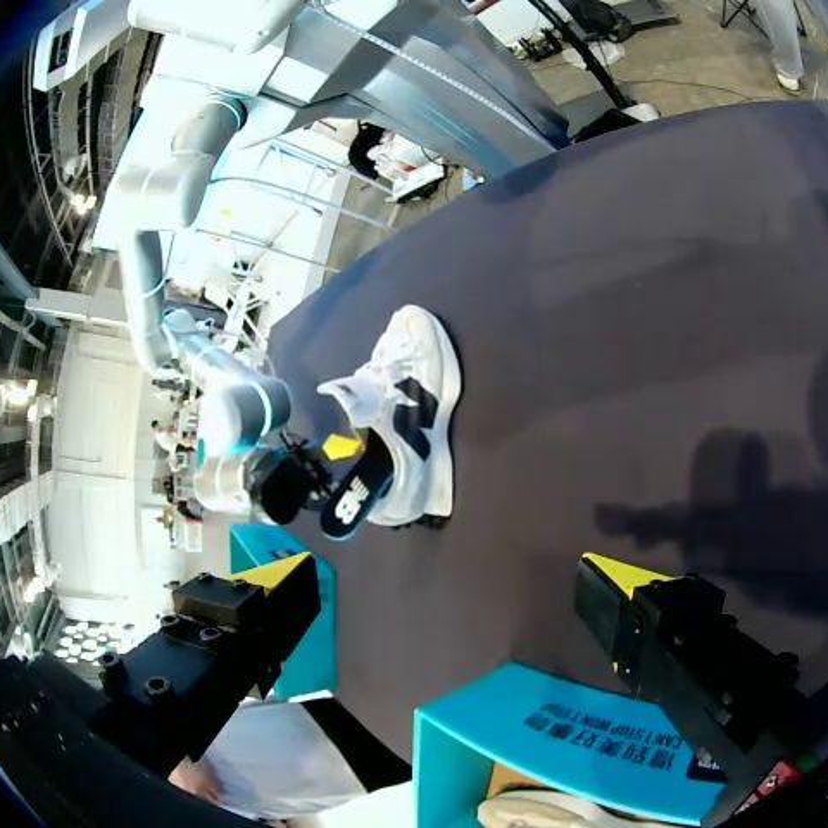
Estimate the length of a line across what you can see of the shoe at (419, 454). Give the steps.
Actual size: about 23.2 cm
Opposite edges: (376, 343), (444, 517)
Size in the image = sqrt((444 - 376)^2 + (517 - 343)^2) = 187 px
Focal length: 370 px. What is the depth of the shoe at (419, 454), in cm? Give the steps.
Distance from the camera = focal length * actual size / size in the image = 370 * 23.2 / 187 = 45.9 cm
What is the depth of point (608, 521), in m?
0.305
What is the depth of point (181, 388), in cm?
518.4
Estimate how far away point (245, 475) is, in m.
0.457
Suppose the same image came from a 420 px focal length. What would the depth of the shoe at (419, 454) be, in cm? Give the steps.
Distance from the camera = focal length * actual size / size in the image = 420 * 23.2 / 187 = 52.1 cm
